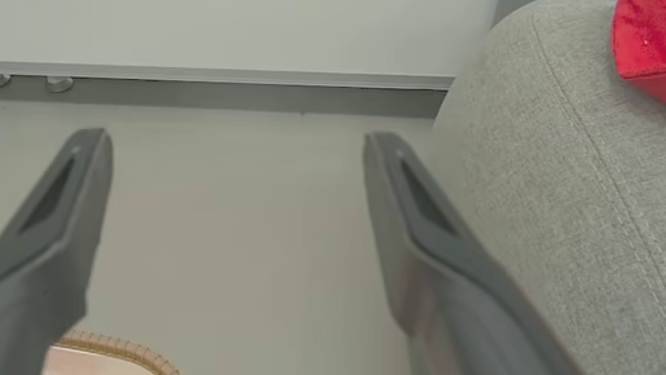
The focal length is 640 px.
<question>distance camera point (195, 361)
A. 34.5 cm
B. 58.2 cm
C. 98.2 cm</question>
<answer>B</answer>
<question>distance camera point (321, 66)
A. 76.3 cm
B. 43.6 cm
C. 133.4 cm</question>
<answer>A</answer>
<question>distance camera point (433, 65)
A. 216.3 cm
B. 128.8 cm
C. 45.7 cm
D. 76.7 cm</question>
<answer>D</answer>
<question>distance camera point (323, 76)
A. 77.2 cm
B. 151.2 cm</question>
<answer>A</answer>
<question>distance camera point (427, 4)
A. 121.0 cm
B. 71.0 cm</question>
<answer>B</answer>
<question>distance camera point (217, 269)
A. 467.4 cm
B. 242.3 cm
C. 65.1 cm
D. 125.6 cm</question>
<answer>C</answer>
